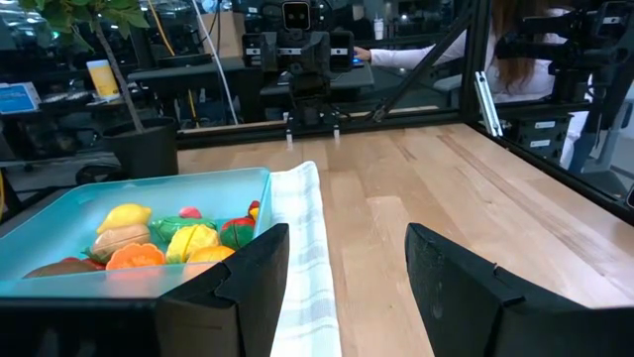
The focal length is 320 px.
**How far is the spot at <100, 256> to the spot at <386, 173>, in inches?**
about 16.1 in

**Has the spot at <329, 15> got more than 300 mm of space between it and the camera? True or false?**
true

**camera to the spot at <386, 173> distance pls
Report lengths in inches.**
about 20.9 in

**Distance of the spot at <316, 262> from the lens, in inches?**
about 13.0 in

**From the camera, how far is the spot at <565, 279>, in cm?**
about 29.2 cm

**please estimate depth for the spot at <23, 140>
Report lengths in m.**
about 3.172 m

